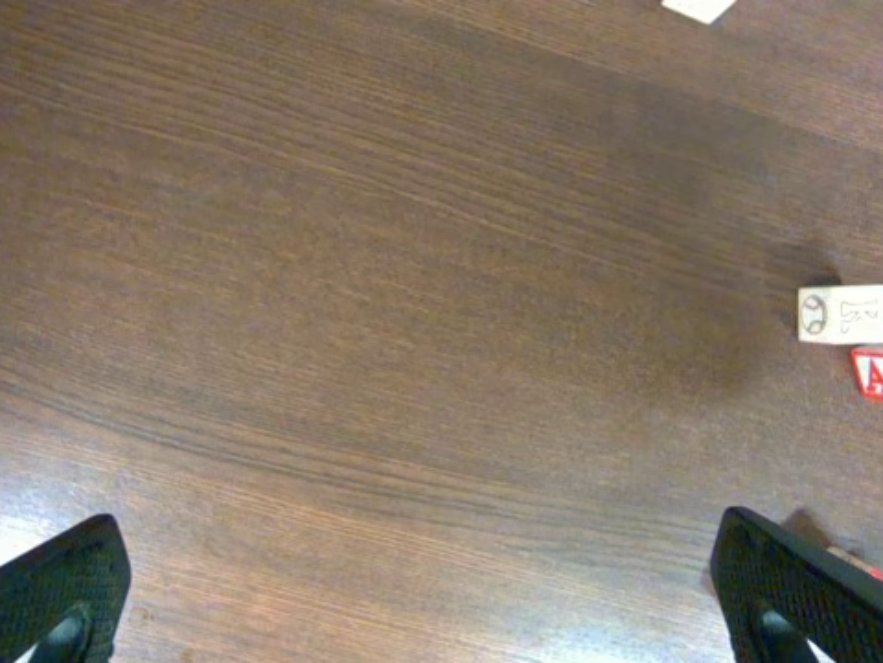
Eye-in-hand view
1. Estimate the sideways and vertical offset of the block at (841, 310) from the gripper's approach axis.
22.1 cm to the right / 5.5 cm down.
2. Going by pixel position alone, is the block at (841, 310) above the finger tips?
Yes.
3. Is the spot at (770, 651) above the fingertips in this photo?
No.
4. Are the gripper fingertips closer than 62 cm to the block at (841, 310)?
Yes.
